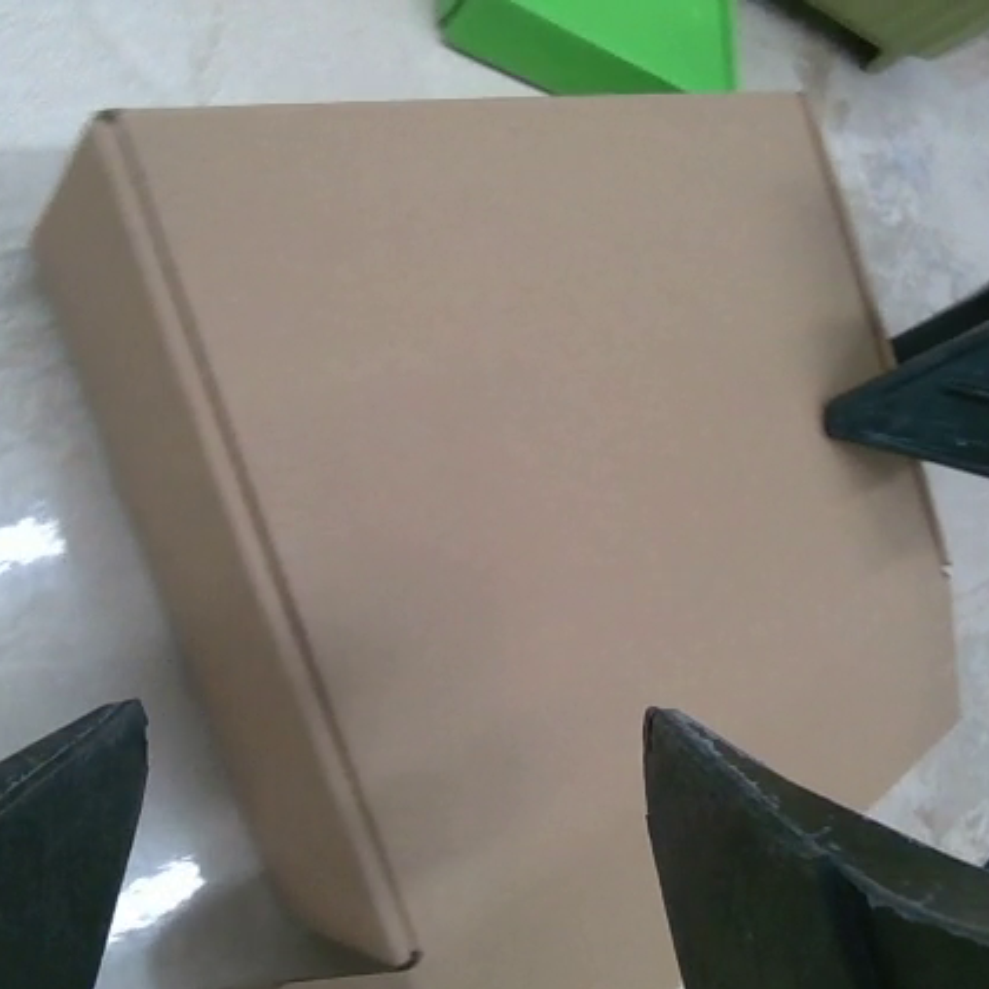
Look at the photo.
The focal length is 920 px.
### Which direction and how far sideways to align the fingertips with the small green box at [559, 45]?
a: 2.0 inches to the right
b: 2.0 inches to the left
a

### what's the forward distance to the small green box at [559, 45] from the fingertips along the gripper's pointing direction
a: 10.4 inches
b: 20.7 inches
a

